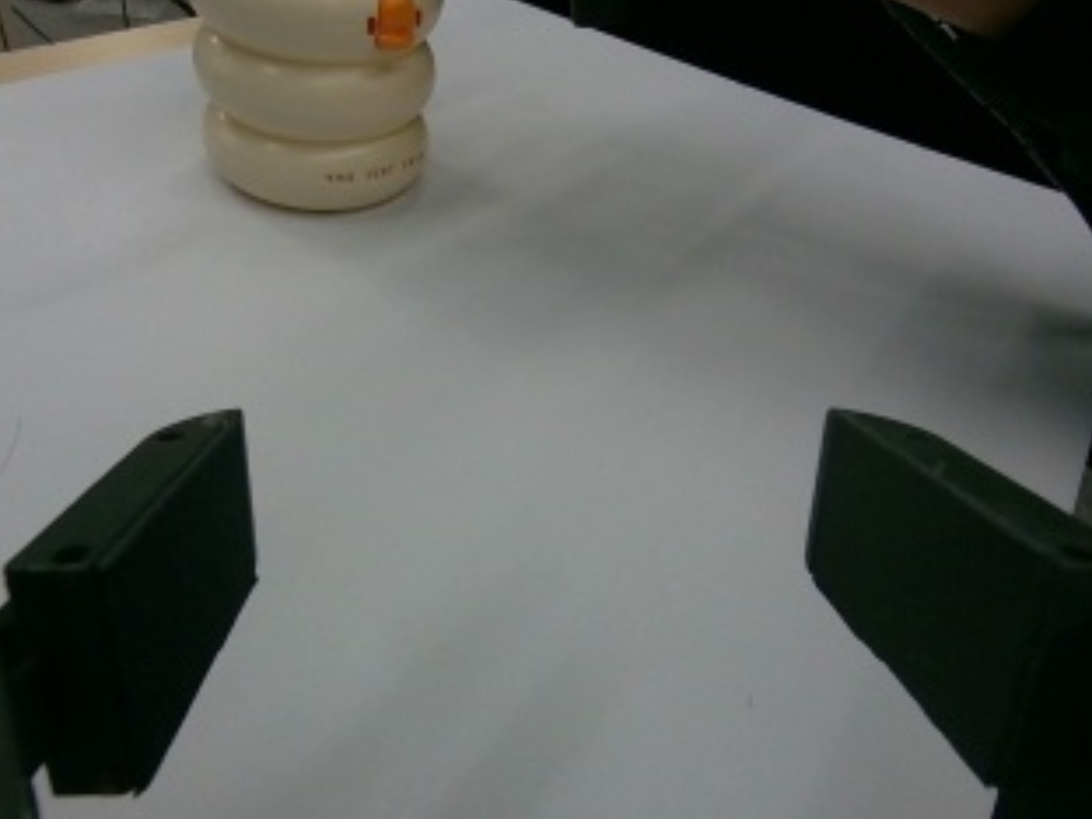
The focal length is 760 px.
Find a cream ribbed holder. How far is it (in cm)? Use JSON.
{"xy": [316, 68], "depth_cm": 29.2}
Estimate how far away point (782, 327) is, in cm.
32.1
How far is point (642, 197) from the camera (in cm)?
39.0
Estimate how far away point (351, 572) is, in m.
0.21
